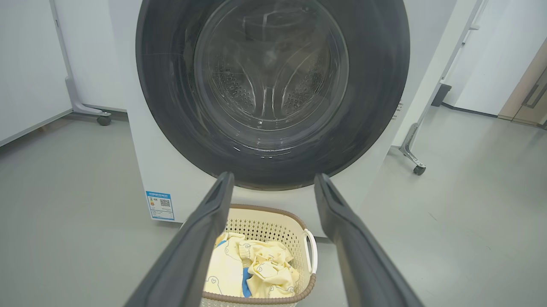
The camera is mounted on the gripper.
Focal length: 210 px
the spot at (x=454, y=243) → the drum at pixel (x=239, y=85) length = 37.0 in
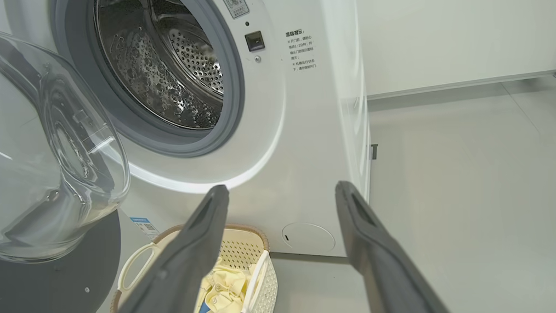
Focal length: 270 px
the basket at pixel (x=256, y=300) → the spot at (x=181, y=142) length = 12.3 in
